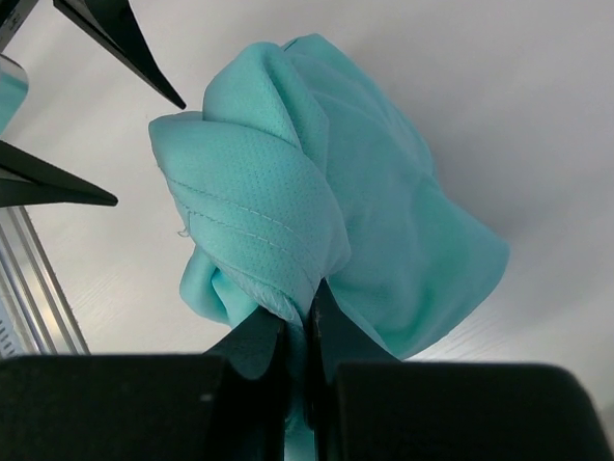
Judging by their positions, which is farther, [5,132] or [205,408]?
[5,132]

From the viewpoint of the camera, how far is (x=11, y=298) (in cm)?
53.5

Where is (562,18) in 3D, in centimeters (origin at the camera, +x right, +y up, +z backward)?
(21.3, 17.6, -33.5)

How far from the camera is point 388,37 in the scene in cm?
38.1

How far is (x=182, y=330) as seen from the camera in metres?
0.448

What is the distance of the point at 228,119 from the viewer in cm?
12.4

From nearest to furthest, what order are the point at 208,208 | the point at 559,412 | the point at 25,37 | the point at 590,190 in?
the point at 559,412 < the point at 208,208 < the point at 590,190 < the point at 25,37

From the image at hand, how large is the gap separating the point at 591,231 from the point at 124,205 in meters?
0.472

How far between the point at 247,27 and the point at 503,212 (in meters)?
0.317

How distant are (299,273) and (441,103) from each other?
308mm

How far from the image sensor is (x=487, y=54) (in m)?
0.353

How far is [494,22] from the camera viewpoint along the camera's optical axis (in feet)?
1.155

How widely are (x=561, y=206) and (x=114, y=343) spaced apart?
488mm

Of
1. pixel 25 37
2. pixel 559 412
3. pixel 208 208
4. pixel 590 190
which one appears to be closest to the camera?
pixel 559 412

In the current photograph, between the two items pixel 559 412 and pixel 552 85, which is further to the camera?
pixel 552 85

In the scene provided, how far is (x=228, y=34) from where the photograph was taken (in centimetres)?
43.7

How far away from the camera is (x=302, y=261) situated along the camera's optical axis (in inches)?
4.44

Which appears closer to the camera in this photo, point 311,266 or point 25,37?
point 311,266

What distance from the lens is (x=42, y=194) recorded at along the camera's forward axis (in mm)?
195

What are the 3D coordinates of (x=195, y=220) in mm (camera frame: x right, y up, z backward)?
(-32, 3, -117)

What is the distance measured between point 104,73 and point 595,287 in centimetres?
56.2

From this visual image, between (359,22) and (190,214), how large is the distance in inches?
13.61

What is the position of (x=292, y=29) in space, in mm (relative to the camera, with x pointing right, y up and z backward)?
(-14, 204, -413)
